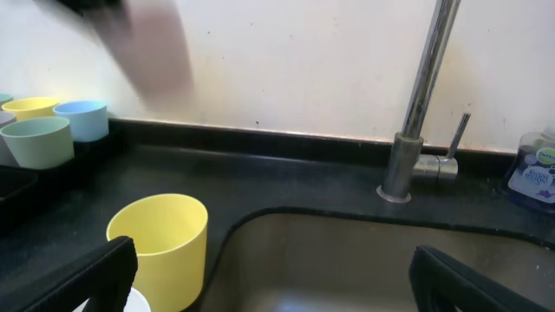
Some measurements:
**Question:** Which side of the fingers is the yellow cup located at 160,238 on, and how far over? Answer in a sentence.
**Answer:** To be in line with the yellow cup located at 160,238, the fingertips should slide 11.0 cm left.

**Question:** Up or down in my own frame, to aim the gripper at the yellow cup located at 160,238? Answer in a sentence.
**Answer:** To aim directly at the yellow cup located at 160,238, the end effector must shift, in its own frame, down.

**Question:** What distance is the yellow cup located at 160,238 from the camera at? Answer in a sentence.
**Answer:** From the viewpoint of this photo, the yellow cup located at 160,238 is 26.5 cm away.

